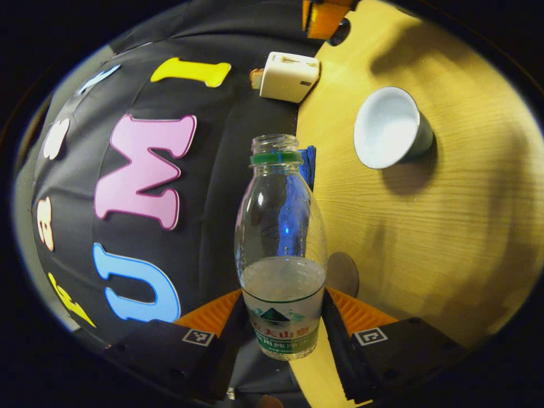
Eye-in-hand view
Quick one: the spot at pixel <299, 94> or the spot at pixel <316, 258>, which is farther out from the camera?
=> the spot at pixel <299, 94>
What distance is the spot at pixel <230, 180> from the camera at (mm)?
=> 467 millimetres
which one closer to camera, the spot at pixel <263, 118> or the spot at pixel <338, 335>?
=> the spot at pixel <338, 335>
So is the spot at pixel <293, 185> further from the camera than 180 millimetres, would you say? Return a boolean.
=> false
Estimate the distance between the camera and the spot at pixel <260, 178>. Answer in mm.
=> 97 millimetres
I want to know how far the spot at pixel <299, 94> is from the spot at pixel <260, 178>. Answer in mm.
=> 528 millimetres
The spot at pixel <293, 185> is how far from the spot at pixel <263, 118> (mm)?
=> 487 millimetres
